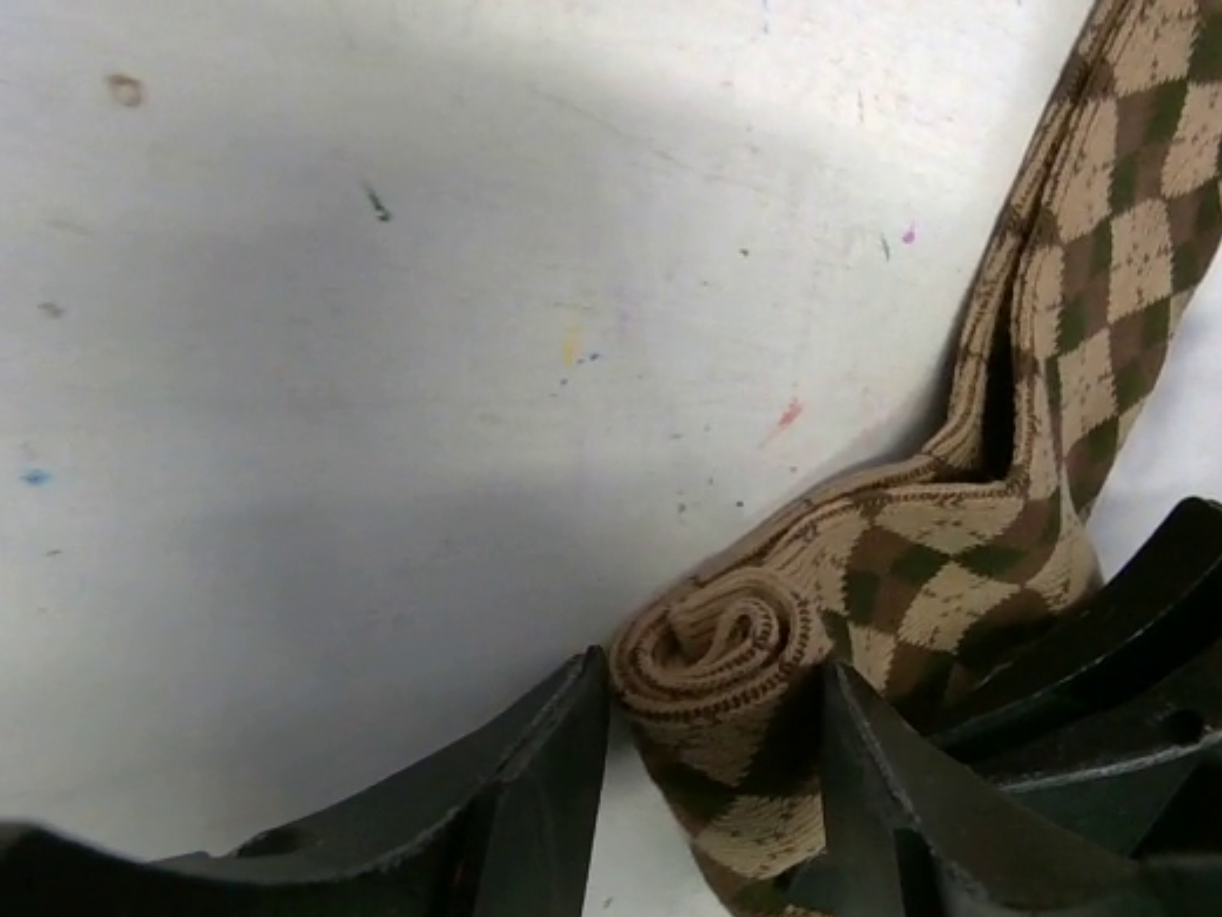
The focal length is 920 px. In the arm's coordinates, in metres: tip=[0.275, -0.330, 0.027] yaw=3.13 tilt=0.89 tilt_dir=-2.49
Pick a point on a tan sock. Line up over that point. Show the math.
Tan sock: at (908, 568)
Going straight down, the gripper lands at: (710, 677)
Error right in the image ≈ 0.057 m
Error up in the image ≈ 0.003 m
Image right, in the arm's axes = (cos(yaw), sin(yaw)) = (cos(3.13), sin(3.13)) = (-1.000, 0.012)
Image up, in the arm's axes = (-sin(yaw), cos(yaw)) = (-0.012, -1.000)
Move = error right · image right + error up · image up = 0.057 · (-1.000, 0.012) + 0.003 · (-0.012, -1.000) = (-0.057, -0.002) m
Goal = tip + move = (0.275, -0.330) + (-0.057, -0.002) = (0.218, -0.332) m
Length of the move = √((-0.057)² + (-0.002)²) = 0.057 m
Lined up to begin with (within 0.02 m)? 0.057 ≥ 0.02, so no
